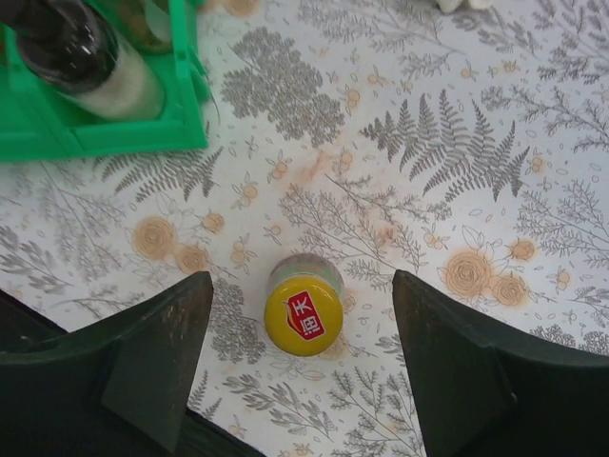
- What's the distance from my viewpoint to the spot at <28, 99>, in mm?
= 276
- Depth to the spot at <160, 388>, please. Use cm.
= 10.2
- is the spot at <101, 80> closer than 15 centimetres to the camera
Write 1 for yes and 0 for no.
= 0
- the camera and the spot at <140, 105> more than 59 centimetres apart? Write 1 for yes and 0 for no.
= 0
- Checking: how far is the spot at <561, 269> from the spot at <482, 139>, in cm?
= 14.0
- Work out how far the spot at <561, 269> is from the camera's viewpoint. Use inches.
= 13.3
